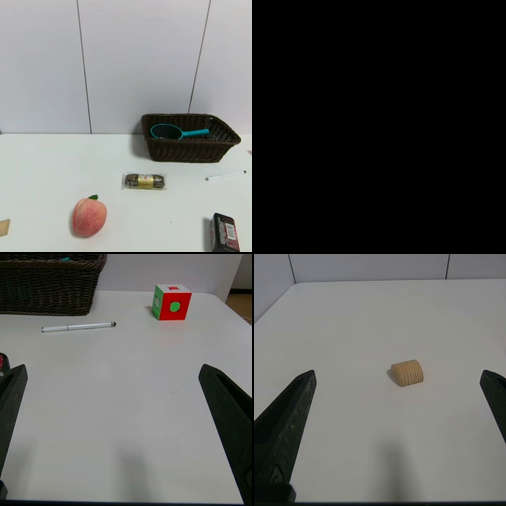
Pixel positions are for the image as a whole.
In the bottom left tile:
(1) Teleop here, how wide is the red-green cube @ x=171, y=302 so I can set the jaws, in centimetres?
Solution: Something like 7.4 centimetres.
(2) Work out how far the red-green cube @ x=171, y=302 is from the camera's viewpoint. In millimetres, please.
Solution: 443 millimetres from the camera.
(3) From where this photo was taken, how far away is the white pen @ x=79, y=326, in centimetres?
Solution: It's 42.0 centimetres away.
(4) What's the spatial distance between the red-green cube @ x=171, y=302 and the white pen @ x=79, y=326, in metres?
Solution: Looks like 0.188 metres.
